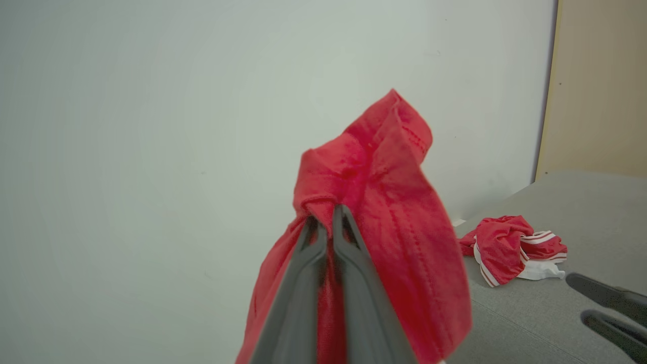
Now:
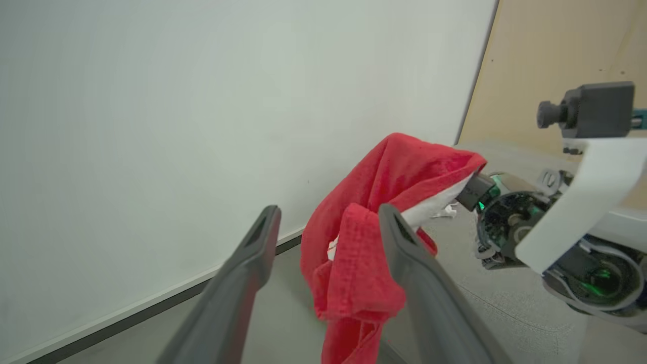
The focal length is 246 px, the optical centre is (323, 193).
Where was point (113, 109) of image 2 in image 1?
[227, 188]
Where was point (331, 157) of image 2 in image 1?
hidden
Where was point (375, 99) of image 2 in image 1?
[446, 141]
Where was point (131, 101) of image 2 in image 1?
[240, 180]
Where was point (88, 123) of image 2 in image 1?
[209, 202]
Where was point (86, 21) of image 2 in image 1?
[208, 124]
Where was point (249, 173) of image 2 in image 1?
hidden
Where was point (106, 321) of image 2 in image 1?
out of view
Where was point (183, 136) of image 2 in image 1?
[278, 202]
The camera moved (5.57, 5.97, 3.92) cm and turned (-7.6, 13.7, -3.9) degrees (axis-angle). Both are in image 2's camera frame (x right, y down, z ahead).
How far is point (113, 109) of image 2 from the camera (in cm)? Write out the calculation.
Same point in image 1: (227, 188)
Lens distortion: too large to triangulate
Estimated depth ≈ 45.5 cm
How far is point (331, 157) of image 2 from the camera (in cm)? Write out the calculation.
Same point in image 1: hidden, so can't triangulate
Estimated depth ≈ 91.8 cm
